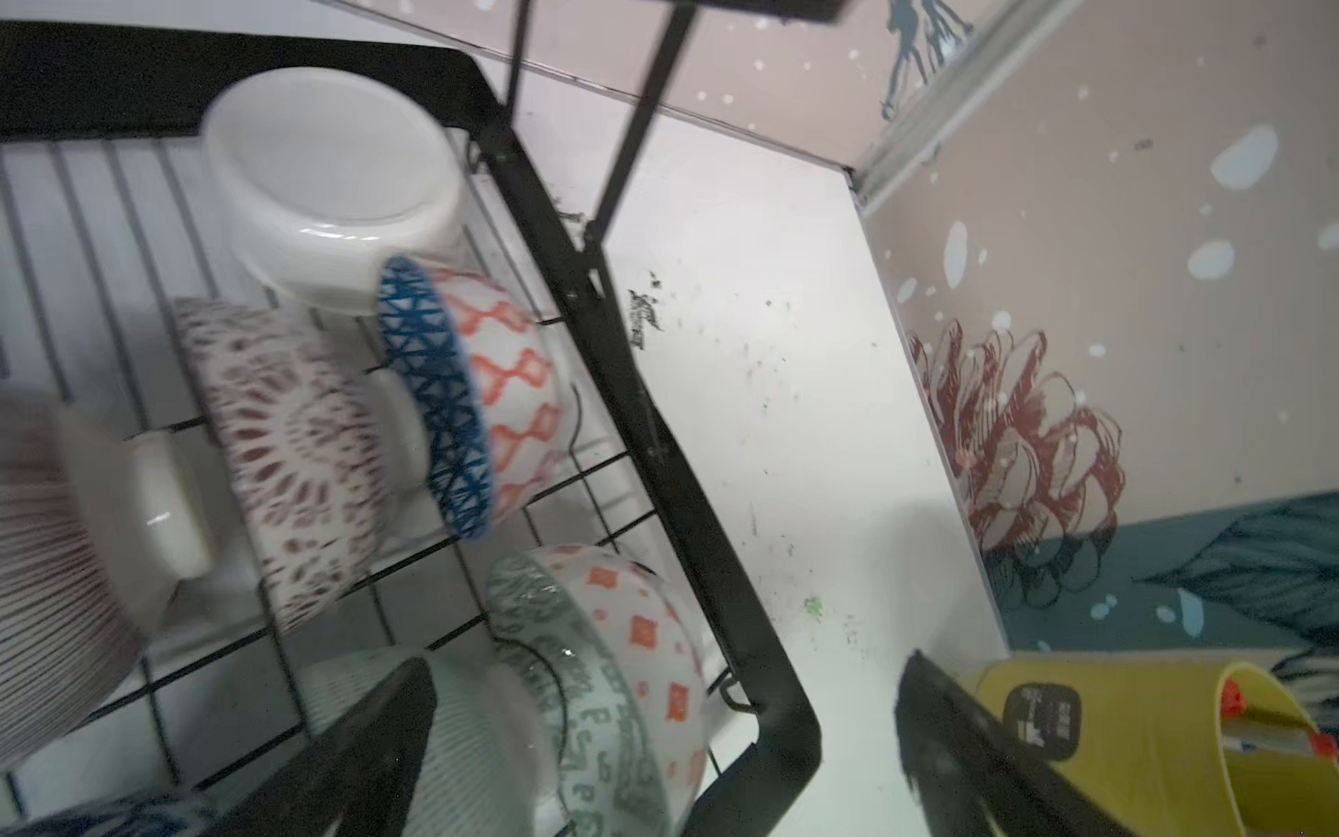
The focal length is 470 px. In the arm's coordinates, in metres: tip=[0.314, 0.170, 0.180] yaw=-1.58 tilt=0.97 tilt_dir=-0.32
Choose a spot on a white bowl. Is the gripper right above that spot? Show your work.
White bowl: pixel (332, 161)
Where the gripper would land: (524, 660)
Offset right in the image ≈ -0.120 m
Offset up in the image ≈ 0.193 m
Image right, in the arm's axes = (cos(yaw), sin(yaw)) = (cos(-1.58), sin(-1.58)) = (-0.009, -1.000)
Image up, in the arm's axes = (-sin(yaw), cos(yaw)) = (1.000, -0.009)
Move = offset right × image right + offset up × image up = -0.120 × (-0.009, -1.000) + 0.193 × (1.000, -0.009) = (0.194, 0.118) m
New position = tip + move = (0.314, 0.170) + (0.194, 0.118) = (0.508, 0.288) m
Distance to move = √(0.194² + 0.118²) = 0.227 m
Lined up (within 0.02 m)? 0.227 ≥ 0.02, so no
